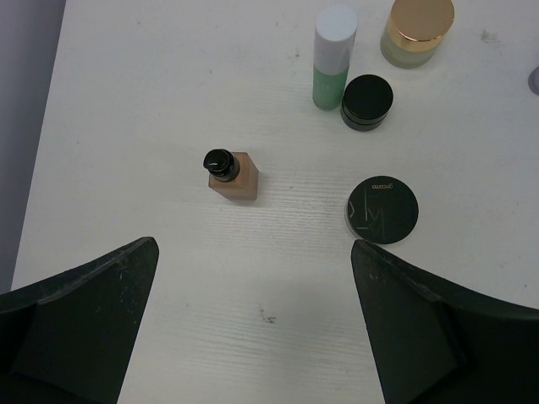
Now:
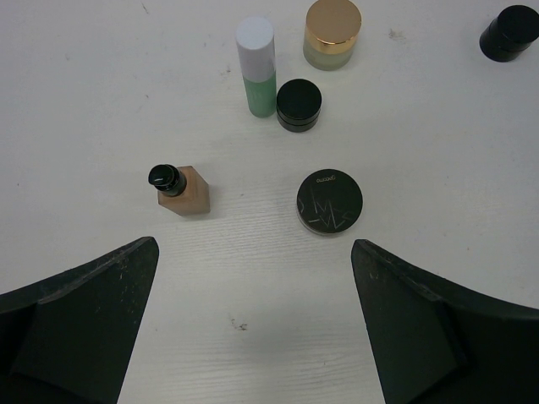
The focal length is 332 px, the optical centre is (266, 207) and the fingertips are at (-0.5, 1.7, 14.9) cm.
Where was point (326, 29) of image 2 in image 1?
[411, 23]
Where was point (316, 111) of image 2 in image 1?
[384, 113]
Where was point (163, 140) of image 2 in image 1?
[220, 120]
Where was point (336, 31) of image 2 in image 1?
[422, 27]
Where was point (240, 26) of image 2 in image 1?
[322, 14]
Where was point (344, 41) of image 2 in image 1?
[429, 40]
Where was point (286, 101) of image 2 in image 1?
[354, 97]
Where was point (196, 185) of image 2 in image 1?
[248, 173]
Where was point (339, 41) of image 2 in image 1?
[424, 39]
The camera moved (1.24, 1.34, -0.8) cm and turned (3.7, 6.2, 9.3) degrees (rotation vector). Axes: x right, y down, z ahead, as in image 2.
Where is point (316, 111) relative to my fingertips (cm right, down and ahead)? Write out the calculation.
Match in image 1: (384, 113)
Lens distortion: small, but the point shifts too little to triangulate reliably
Depth by eye ≈ 32.1 cm
Right of the camera = (x − centre x) × depth / focal length = (316 − 266) × 32.1 / 332 = 4.8 cm
Down from the camera = (y − centre y) × depth / focal length = (111 − 207) × 32.1 / 332 = -9.3 cm
From the fingertips = (right, down, depth) − fingertips = (4.8, -9.3, 32.1) − (-0.5, 1.7, 14.9) = (5.3, -11.0, 17.2) cm
If I closed now, would that point be between the fingertips? no
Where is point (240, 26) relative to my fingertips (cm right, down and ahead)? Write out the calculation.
Match in image 1: (322, 14)
Lens distortion: small
With the camera's turn undone = (322, 14) rotated by (-3.7, -6.2, -9.3) degrees = (256, 40)
Shift in x = 256 − 240 = 16 px
Pixels from centre = 256 − 266 = -10 px
Depth = (focal length × move right − pixels from centre × move ahead) / shift = (332 × 1.24 − (-10) × (-0.8)) / 16 = (411.68 − 8) / 16 = 403.68 / 16 = 25.2 cm
Right of the camera ≈ -2.0 cm
Down from the camera ≈ -13.9 cm
From the fingertips = (right, down, depth) − fingertips = (-2.0, -13.9, 25.2) − (-0.5, 1.7, 14.9) = (-1.5, -15.6, 10.3) cm
If I closed now, would that point be between the fingertips? no
